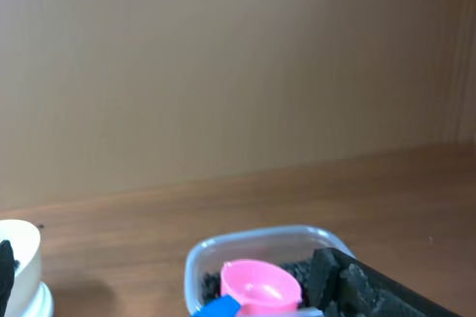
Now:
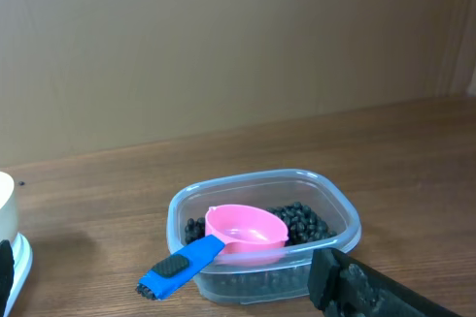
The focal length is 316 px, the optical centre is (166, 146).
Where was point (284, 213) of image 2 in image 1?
[296, 269]
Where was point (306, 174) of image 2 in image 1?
[317, 231]
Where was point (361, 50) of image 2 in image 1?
[365, 102]
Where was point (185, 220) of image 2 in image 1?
[201, 275]
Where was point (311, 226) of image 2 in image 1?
hidden
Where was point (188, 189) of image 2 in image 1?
[204, 244]
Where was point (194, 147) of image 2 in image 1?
[206, 193]
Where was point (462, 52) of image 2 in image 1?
[463, 104]
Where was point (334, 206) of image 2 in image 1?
hidden
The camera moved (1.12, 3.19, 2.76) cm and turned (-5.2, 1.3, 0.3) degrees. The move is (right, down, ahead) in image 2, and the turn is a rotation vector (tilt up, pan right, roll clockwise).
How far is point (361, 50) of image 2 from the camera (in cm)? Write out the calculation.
Same point in image 1: (365, 102)
Lens distortion: small
With the camera's turn undone = (365, 102) rotated by (5.2, -1.3, -0.3) degrees = (358, 72)
Parallax in y = 72 − 50 = 22 px
Pixels from centre = 72 − 146 = -74 px
Depth = (focal length × move down − pixels from centre × move ahead) ÷ parallax = (316 × 3.19 − (-74) × 2.76) ÷ 22 = (1008.04 − (-204.24)) ÷ 22 = 1212.28 ÷ 22 = 55.1 cm
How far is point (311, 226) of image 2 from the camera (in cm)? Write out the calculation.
Same point in image 1: hidden, so can't triangulate
Depth ≈ 29.2 cm
